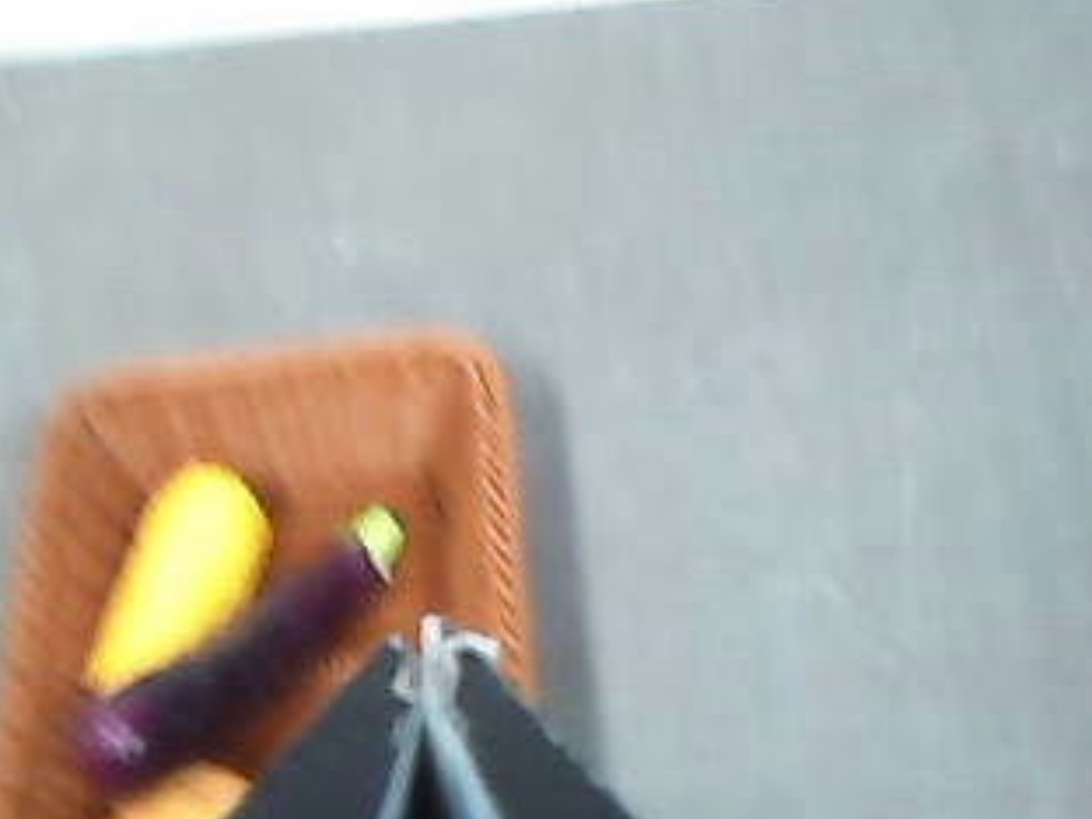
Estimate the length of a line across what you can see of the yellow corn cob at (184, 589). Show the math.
Real span ≈ 4.7 cm
Edge pixels: (125, 565), (236, 610)
Span in the image = sqrt((236 - 125)^2 + (610 - 565)^2) = 120 px
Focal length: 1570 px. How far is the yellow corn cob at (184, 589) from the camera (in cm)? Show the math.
Distance = focal length * real span / span in the image = 1570 * 4.7 / 120 = 61.5 cm
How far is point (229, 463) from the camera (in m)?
0.671
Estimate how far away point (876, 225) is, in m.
0.750
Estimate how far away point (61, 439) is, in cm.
63.4
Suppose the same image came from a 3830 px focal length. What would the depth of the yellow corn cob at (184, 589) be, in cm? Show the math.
Distance = focal length * real span / span in the image = 3830 * 4.7 / 120 = 150.0 cm
